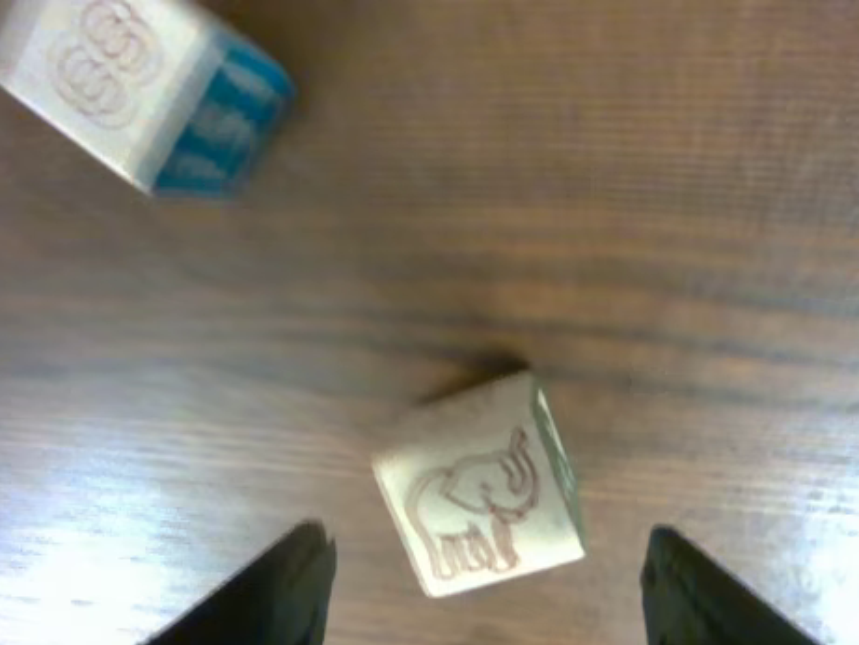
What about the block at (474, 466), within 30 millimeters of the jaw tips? Yes
